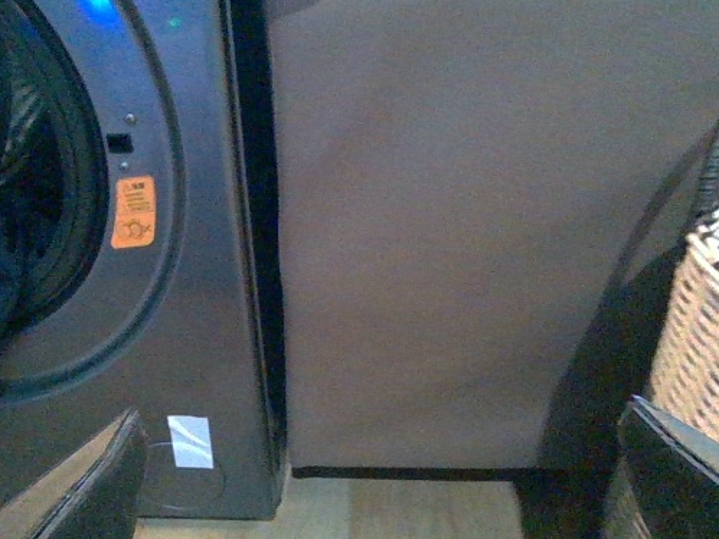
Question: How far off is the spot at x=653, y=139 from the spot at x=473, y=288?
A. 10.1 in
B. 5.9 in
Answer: B

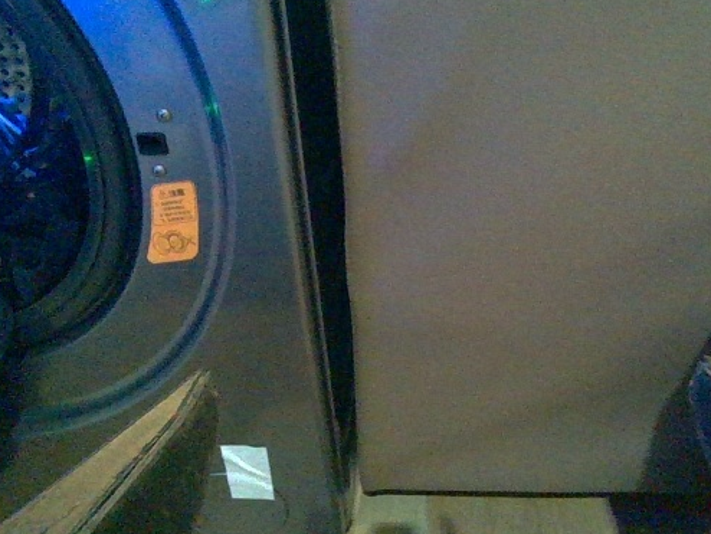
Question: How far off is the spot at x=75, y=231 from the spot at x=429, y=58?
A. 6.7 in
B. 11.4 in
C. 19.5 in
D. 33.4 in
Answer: B

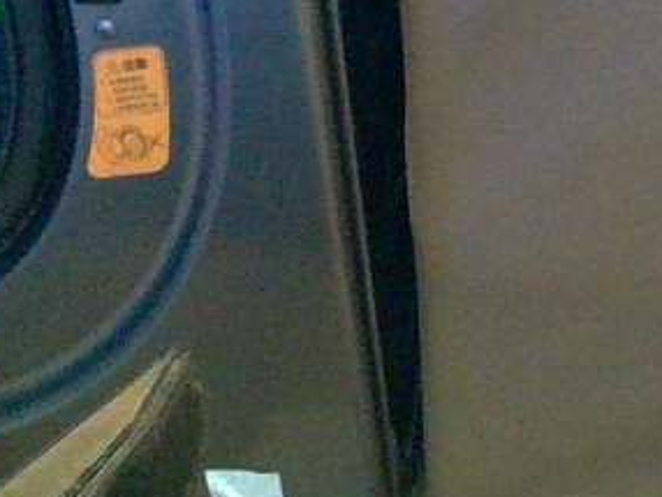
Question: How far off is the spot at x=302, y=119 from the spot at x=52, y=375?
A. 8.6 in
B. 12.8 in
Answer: A

